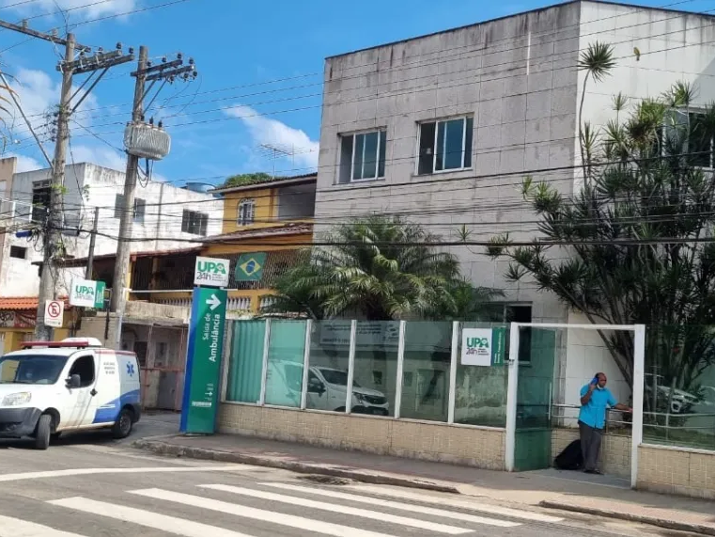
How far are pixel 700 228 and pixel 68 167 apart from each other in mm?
30515

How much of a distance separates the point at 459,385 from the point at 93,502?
7.44 meters

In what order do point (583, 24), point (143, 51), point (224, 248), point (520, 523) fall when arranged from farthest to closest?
1. point (224, 248)
2. point (143, 51)
3. point (583, 24)
4. point (520, 523)

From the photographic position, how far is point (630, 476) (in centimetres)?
1333

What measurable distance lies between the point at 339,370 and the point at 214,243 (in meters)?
11.9

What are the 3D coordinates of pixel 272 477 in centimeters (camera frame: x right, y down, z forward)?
(-136, 332, 1358)

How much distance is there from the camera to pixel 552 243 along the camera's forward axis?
15.8 metres

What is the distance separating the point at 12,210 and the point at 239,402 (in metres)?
20.0

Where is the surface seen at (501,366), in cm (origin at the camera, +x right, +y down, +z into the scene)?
(254, 173, 1488)

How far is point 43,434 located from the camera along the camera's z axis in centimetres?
1611

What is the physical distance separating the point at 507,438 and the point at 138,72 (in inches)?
602

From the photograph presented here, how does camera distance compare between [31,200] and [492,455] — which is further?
[31,200]

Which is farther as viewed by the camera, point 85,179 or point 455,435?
point 85,179

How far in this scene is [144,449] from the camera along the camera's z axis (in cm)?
1756

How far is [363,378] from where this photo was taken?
55.5 ft

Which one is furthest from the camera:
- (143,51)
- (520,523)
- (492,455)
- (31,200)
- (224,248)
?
(31,200)

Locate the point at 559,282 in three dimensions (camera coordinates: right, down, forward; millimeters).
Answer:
(3980, 278, 16553)

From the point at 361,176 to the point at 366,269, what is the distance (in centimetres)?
439

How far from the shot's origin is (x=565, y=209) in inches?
652

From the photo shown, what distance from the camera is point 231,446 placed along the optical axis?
1706cm

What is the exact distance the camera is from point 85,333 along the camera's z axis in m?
25.5

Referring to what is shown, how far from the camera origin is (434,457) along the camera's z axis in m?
15.4
